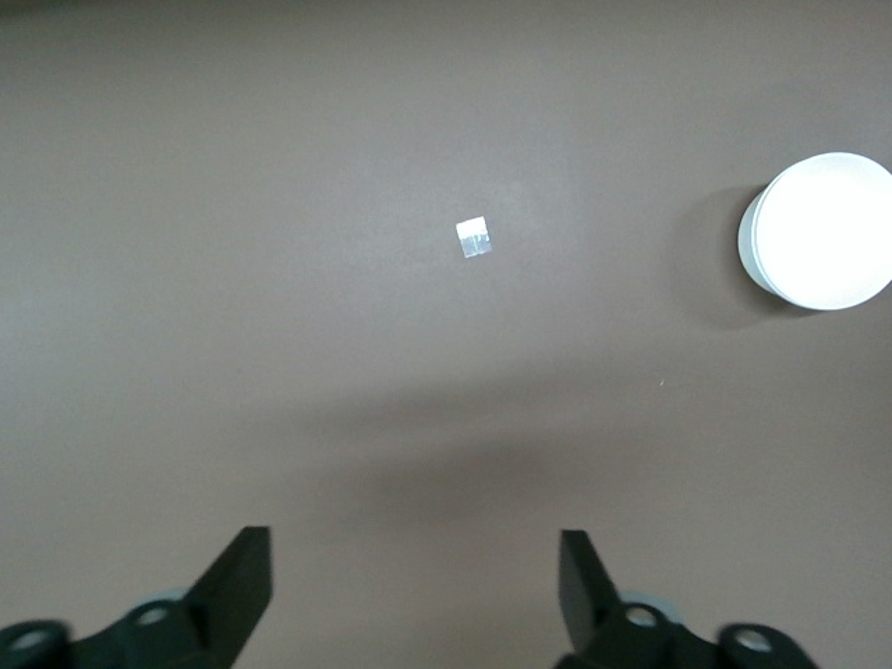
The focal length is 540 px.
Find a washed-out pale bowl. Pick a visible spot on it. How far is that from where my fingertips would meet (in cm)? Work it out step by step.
Where the fingertips would meet: at (416, 544), depth: about 16.4 cm
Washed-out pale bowl: at (824, 230), depth: about 43.7 cm
Ahead = object depth - fingertip depth = 43.7 - 16.4 = 27.3 cm
Right of the fingertips: about 31.6 cm
Down from the fingertips: about -15.2 cm
Total distance = sqrt(ahead^2 + right^2 + down^2) = sqrt(27.3^2 + 31.6^2 + (-15.2)^2) = 44.4 cm
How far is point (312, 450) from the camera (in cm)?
48.8
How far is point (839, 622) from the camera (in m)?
0.50
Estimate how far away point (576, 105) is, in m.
0.45
